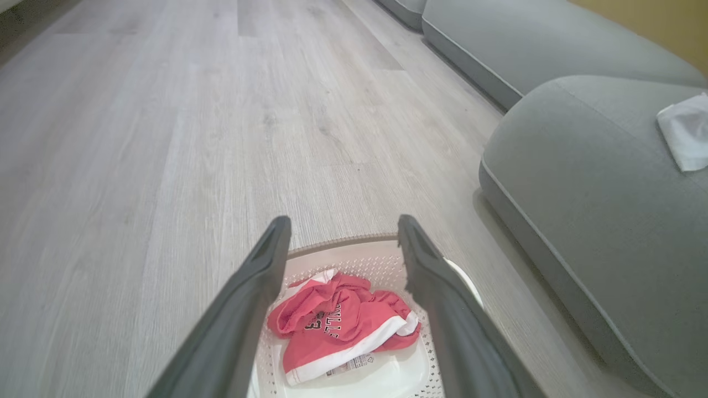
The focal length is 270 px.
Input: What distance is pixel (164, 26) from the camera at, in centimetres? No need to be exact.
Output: 123 cm
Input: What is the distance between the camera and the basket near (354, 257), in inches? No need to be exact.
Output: 18 in
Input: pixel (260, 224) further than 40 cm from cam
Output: yes
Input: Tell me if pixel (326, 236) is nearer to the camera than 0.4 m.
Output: no
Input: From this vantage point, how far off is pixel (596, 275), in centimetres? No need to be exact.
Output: 44 cm
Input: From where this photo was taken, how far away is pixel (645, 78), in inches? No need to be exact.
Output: 28 in
